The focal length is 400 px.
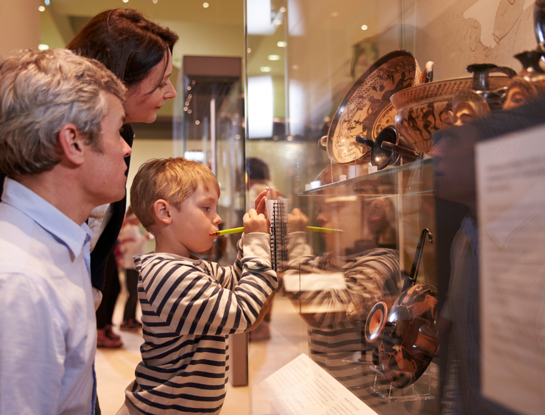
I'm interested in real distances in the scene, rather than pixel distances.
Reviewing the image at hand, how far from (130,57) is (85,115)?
33 cm

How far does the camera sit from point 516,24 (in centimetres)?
52

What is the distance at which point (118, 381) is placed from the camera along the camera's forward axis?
2.55 metres

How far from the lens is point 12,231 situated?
60 cm

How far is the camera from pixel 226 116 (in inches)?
165

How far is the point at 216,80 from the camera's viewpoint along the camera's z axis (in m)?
3.74

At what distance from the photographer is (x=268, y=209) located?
1.04 m

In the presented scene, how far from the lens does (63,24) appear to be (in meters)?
4.14

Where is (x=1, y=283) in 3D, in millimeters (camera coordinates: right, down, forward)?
(-369, 104, 546)

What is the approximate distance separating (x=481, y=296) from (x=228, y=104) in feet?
12.5

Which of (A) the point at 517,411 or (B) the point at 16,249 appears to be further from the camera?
(B) the point at 16,249

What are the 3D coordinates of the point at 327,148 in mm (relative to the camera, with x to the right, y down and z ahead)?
(145, -157, 1058)

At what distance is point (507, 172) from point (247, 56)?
0.99 metres

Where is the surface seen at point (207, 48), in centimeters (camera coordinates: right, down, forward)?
(-78, -193, 486)

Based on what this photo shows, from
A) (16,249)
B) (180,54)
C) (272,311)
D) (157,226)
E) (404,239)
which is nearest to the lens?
(16,249)

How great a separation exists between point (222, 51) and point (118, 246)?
2660mm

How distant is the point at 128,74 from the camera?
923mm

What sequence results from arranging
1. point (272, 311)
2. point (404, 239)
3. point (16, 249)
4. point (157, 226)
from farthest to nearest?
point (272, 311) > point (157, 226) > point (404, 239) > point (16, 249)

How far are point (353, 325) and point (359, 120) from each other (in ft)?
1.61

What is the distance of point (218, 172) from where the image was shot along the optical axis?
162 inches

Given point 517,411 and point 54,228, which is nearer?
point 517,411

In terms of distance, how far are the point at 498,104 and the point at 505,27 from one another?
172 mm

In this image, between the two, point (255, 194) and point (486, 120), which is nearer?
point (486, 120)
